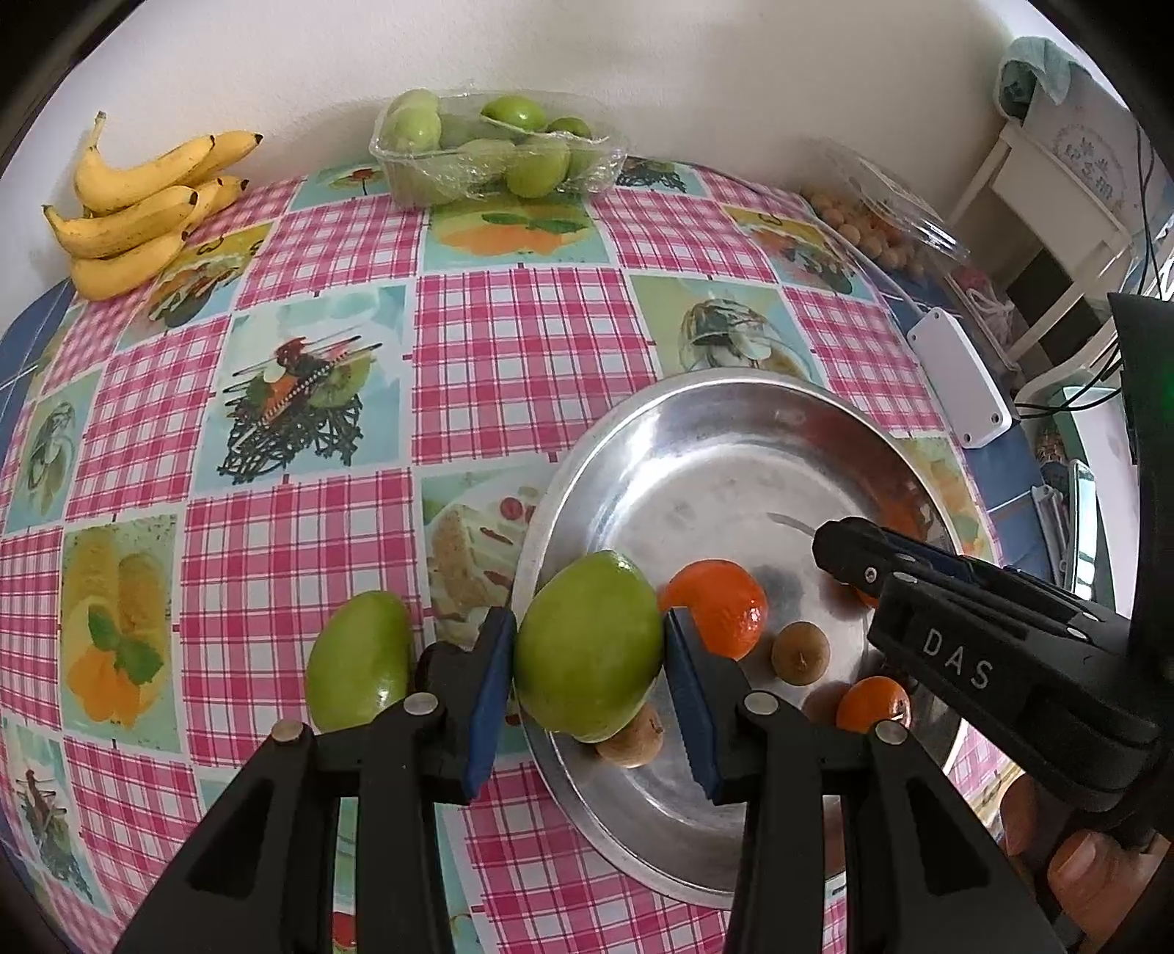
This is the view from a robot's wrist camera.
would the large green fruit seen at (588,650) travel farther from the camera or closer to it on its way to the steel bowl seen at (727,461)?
farther
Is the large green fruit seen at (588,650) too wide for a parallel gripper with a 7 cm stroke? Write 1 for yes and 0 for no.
0
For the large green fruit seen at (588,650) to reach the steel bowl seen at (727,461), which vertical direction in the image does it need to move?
up
